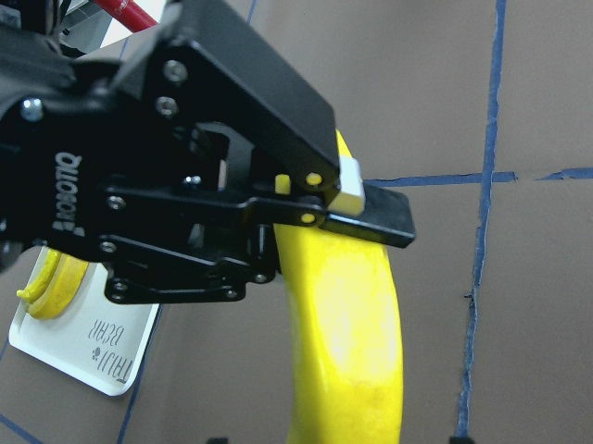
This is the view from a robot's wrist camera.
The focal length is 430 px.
Checking pixel <110, 150> against pixel <378, 80>, the one with less depth is pixel <110, 150>.
The scene depth at pixel <107, 147> is 0.137m.
The scene depth at pixel <104, 113> is 0.129m.
Taking pixel <78, 95> as the reference, pixel <11, 288> is farther away by 0.720m.
Looking through the camera, pixel <208, 25> is about 0.119m away.
The Euclidean distance from pixel <378, 80> to pixel <208, 25> measures 0.424m.
